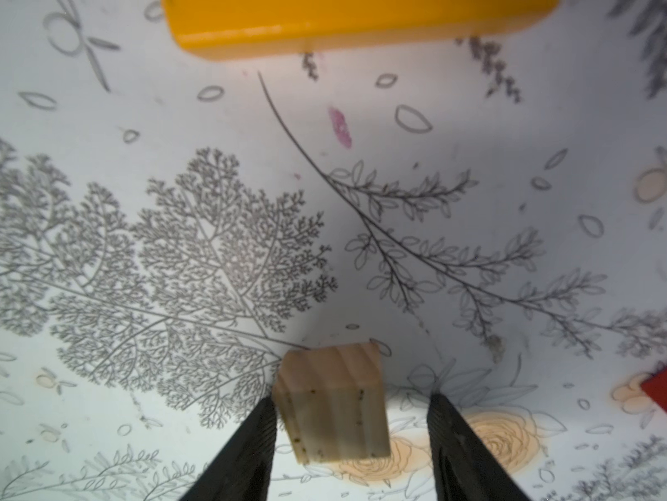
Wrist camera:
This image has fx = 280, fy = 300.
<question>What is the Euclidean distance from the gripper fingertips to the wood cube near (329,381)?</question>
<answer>It measures 24 mm.</answer>
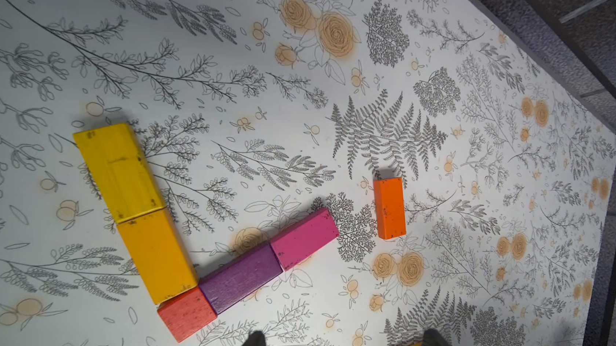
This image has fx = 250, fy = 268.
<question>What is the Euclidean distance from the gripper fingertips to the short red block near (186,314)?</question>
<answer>It measures 154 mm.</answer>
